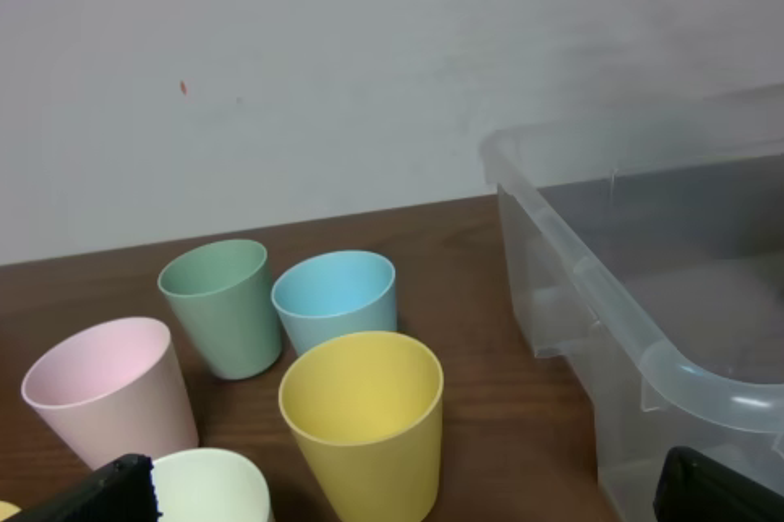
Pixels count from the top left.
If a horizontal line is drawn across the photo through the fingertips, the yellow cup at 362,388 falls above it.
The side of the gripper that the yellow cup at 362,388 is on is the left.
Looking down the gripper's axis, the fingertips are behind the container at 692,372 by 58 millimetres.
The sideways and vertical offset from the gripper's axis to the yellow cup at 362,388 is 18 millimetres left and 99 millimetres down.
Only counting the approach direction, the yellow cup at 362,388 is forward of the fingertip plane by 162 millimetres.
